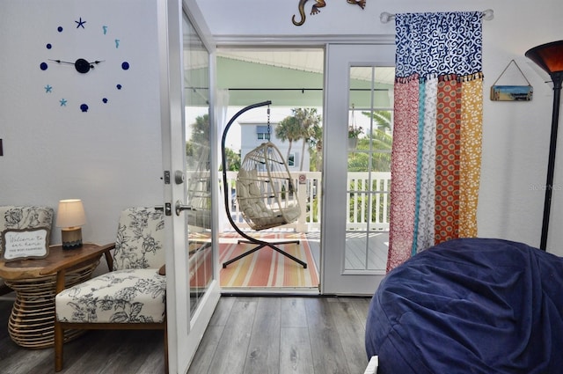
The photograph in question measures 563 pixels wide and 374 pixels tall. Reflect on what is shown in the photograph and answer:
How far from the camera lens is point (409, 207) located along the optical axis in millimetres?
1922

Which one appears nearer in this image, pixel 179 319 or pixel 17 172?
pixel 179 319

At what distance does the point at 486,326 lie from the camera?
3.43ft

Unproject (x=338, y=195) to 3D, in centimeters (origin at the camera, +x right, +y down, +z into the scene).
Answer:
(47, 7, 220)

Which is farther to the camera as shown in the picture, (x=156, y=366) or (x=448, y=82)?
(x=448, y=82)

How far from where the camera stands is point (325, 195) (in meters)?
2.21

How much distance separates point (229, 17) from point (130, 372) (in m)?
2.46

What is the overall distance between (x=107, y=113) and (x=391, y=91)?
2262mm

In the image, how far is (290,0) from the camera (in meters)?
2.06

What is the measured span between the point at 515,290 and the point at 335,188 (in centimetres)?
126

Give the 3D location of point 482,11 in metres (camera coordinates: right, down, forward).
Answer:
(1.48, -1.29, 1.96)

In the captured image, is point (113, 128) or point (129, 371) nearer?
point (129, 371)

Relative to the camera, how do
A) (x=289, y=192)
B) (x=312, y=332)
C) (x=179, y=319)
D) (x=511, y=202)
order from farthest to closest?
(x=289, y=192) > (x=511, y=202) > (x=312, y=332) > (x=179, y=319)

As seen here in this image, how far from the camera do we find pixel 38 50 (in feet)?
6.64

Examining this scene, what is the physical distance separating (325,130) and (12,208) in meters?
2.45

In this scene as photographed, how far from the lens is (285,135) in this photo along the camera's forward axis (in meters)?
5.60

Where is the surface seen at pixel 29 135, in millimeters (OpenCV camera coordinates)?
(-1965, -405, 2076)

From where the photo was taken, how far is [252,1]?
2.07 m

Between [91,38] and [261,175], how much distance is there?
2400 millimetres

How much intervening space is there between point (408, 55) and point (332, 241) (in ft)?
4.90

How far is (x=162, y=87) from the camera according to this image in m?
1.21

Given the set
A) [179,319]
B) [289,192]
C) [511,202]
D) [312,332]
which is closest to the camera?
[179,319]

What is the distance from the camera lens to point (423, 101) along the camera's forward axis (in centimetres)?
184
